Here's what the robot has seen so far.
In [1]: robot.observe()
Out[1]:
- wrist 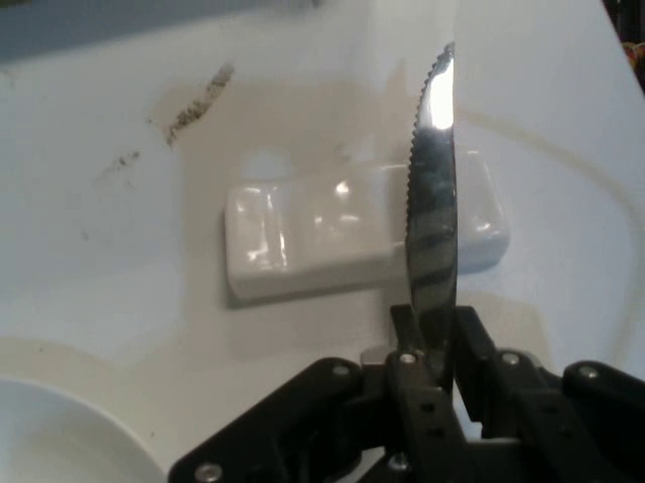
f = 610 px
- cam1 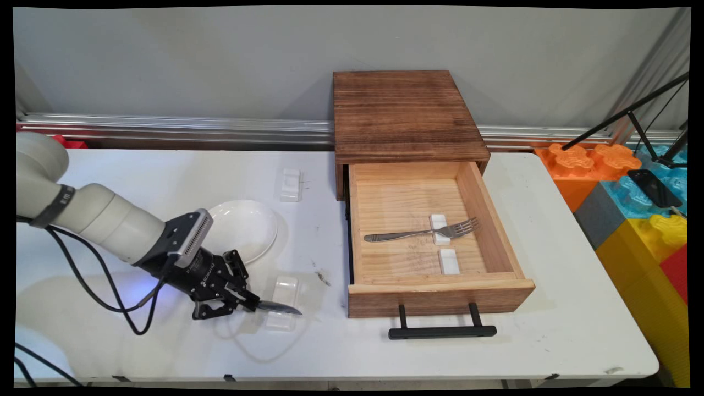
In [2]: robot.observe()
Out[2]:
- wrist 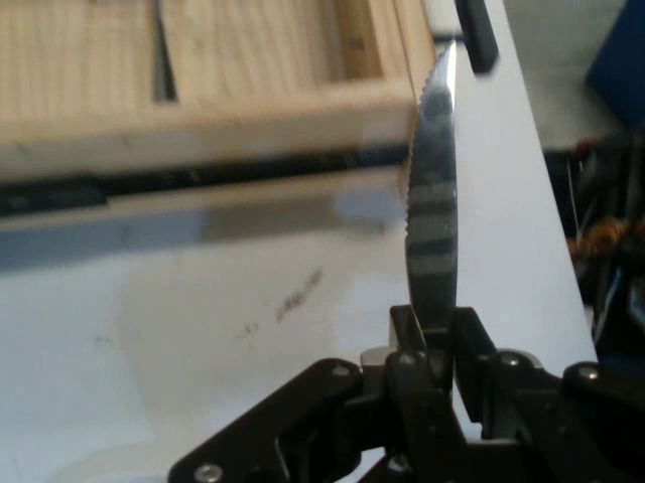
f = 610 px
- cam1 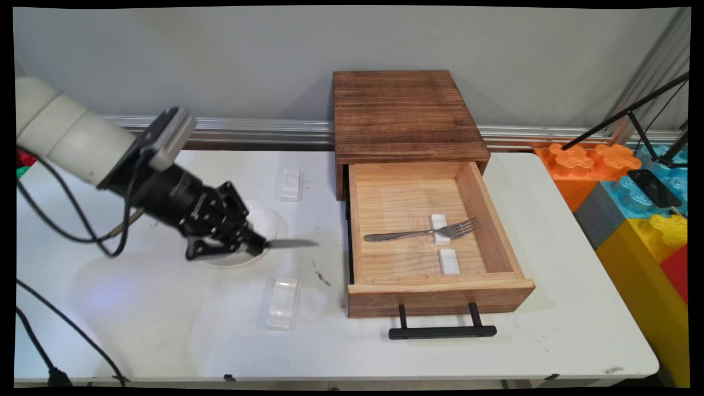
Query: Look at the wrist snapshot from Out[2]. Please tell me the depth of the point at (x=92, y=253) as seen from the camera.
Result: 42.6 cm
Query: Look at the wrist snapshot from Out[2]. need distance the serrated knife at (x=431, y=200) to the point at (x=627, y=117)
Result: 106.5 cm
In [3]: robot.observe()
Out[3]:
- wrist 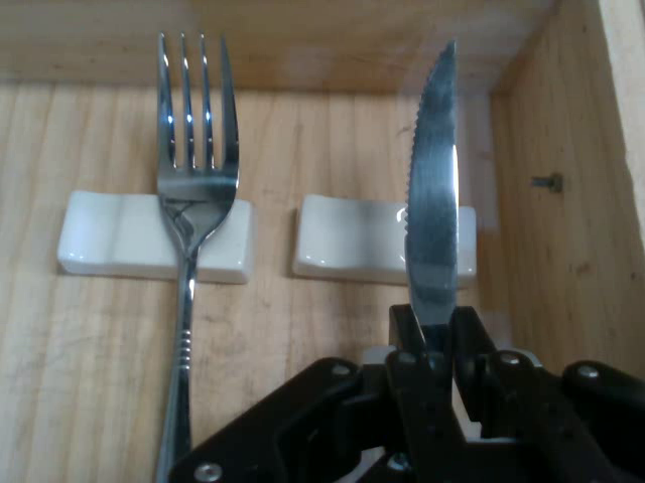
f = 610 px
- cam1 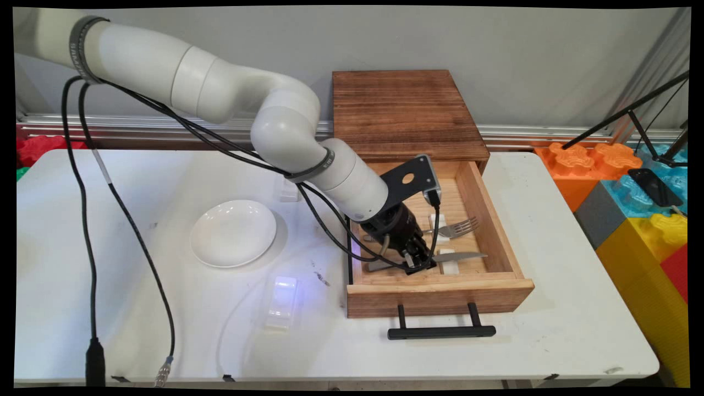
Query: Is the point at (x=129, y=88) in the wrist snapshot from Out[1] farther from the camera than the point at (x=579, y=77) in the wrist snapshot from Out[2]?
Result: no
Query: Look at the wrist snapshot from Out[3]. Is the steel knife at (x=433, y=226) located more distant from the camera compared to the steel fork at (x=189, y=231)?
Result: no
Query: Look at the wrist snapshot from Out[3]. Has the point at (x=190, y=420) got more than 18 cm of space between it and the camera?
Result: yes
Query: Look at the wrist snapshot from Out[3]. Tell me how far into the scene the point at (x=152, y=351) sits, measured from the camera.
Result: 24.7 cm
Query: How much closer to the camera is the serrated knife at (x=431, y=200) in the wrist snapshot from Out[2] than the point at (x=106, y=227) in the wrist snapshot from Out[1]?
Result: 7.3 cm
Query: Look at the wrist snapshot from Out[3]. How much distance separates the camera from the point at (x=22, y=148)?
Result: 27.8 cm
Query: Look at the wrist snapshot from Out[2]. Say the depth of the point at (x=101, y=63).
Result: 45.8 cm
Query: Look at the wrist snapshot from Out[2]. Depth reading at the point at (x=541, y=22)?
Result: 126.1 cm
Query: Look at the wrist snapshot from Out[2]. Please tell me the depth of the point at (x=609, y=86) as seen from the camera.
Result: 111.6 cm
